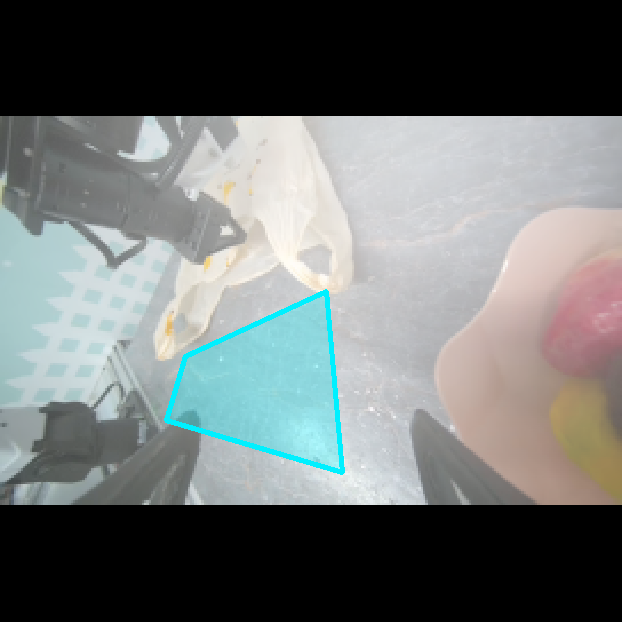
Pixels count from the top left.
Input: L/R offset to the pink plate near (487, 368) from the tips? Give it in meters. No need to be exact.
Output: Right by 0.12 m
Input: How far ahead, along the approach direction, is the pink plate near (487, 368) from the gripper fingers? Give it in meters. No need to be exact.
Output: 0.05 m
